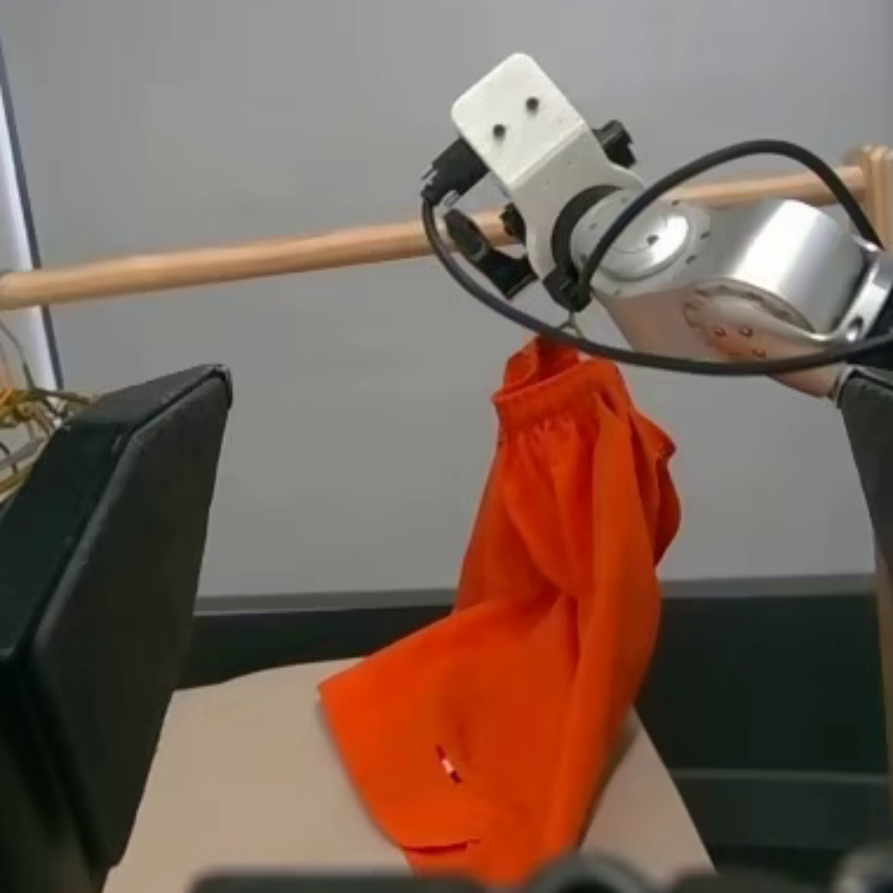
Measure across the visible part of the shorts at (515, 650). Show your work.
Real size ≈ 25.7 cm
Endpoints: (400, 849), (649, 420)
Size in the image = √((649 - 400)² + (849 - 420)²) = 496 px
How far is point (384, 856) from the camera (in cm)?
45.2
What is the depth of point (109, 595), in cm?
7.0
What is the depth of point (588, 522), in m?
0.518
